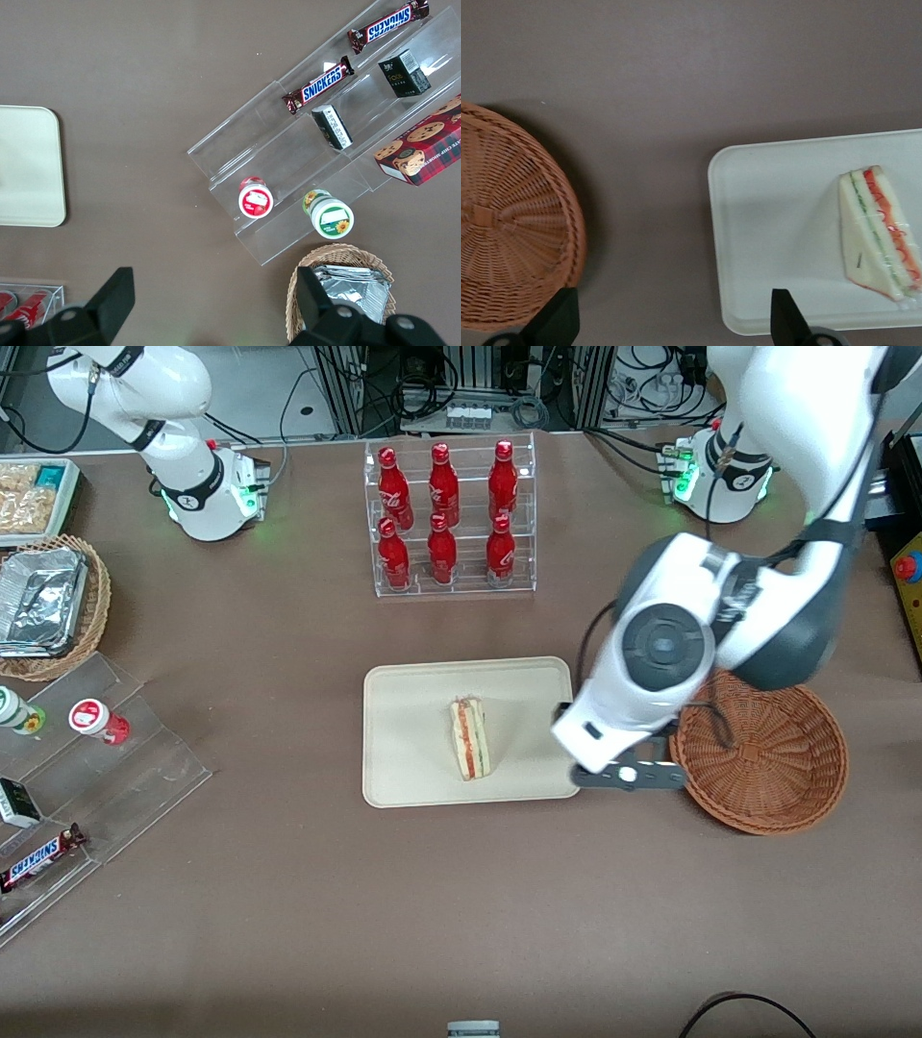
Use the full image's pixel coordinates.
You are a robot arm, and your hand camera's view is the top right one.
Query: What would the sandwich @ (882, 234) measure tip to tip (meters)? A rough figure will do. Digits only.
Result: 0.15
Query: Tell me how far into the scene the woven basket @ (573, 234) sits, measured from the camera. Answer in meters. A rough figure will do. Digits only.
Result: 0.37
